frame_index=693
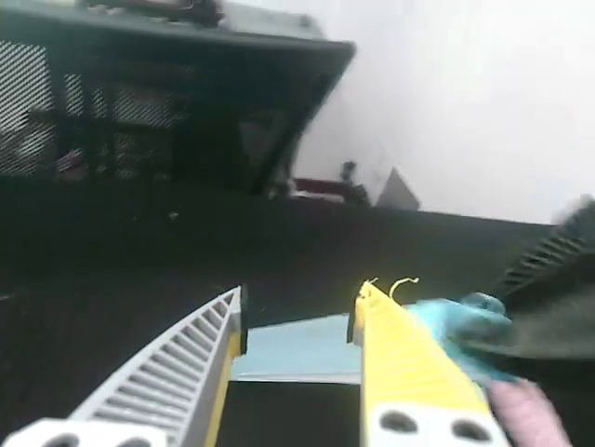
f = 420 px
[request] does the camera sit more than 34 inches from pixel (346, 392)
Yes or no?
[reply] No
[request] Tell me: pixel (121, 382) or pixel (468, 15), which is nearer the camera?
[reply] Pixel (121, 382)
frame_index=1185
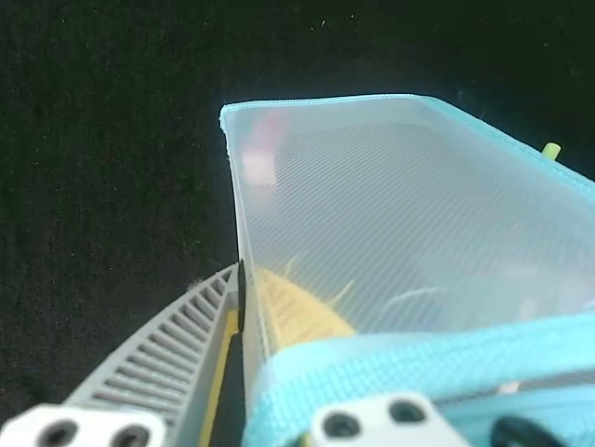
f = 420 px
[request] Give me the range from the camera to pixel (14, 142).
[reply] 8.9 inches
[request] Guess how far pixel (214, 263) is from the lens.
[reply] 9.5 inches
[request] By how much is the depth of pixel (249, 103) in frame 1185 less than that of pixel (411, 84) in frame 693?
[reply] 40.7 inches
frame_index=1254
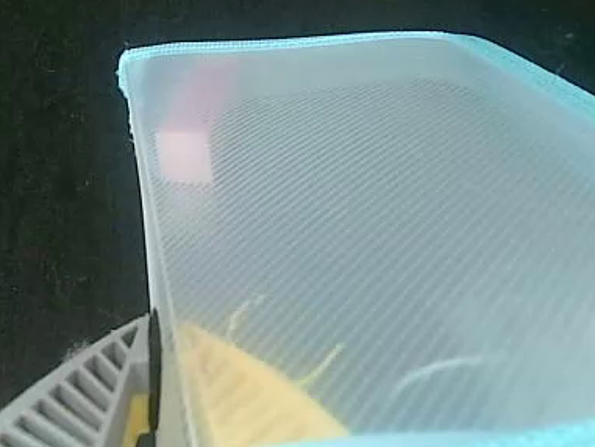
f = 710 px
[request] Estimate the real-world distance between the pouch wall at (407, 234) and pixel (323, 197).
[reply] 1.0 inches
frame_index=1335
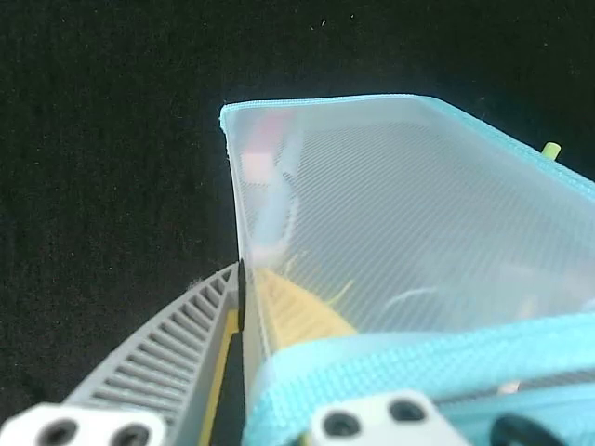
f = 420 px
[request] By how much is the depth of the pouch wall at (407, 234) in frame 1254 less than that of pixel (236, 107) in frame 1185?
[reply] 1.4 inches
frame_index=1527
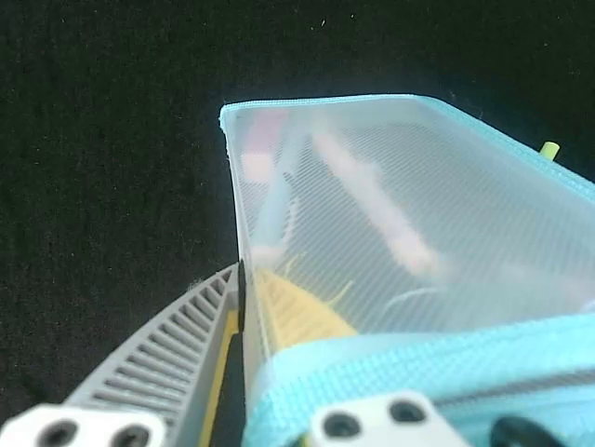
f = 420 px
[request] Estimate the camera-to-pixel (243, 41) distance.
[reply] 8.9 inches
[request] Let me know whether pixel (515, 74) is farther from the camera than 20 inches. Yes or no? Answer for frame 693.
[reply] Yes
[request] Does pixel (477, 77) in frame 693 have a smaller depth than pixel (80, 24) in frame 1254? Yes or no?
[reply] No
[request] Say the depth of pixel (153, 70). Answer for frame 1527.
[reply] 8.9 inches
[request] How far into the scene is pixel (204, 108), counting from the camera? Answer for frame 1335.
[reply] 9.1 inches
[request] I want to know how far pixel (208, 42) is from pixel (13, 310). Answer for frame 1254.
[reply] 4.3 inches
